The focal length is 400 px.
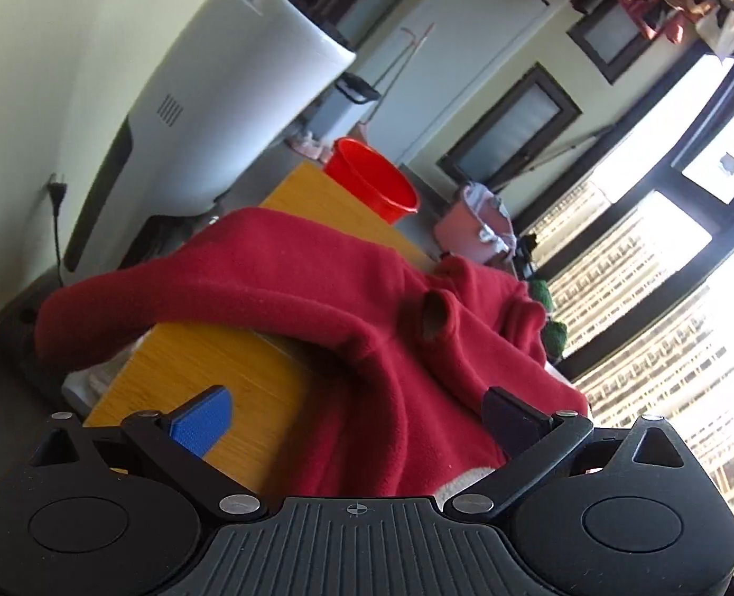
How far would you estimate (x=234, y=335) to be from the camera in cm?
22.4

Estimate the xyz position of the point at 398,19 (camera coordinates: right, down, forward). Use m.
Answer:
(0.197, -1.620, 1.882)

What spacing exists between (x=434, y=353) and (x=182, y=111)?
289 mm

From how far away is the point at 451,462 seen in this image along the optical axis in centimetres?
24.3

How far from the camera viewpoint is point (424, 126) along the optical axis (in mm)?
2267

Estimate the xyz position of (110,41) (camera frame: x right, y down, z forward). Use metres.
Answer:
(-0.297, -0.300, 0.314)

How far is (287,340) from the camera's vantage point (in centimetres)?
24.7

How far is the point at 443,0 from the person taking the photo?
5.843 feet

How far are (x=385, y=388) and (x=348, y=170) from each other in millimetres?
938

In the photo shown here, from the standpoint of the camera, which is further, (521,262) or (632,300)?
(521,262)

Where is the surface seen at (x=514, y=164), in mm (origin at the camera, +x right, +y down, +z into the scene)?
(951, -851, 2304)

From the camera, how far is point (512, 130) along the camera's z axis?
220.5 cm

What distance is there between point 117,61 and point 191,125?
23.2 cm

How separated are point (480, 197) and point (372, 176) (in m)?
1.103

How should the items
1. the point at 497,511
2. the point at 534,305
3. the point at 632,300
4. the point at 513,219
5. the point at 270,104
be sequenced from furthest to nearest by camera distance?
the point at 513,219, the point at 632,300, the point at 534,305, the point at 270,104, the point at 497,511

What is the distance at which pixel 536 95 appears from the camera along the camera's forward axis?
204.4 centimetres

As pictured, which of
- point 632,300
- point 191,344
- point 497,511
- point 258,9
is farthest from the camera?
point 632,300

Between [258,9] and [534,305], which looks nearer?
[258,9]

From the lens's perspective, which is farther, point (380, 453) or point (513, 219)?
point (513, 219)

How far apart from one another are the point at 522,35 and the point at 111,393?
2536 millimetres

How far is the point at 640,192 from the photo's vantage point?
1.574m

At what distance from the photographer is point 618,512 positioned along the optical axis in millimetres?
51

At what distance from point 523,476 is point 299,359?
0.189 metres
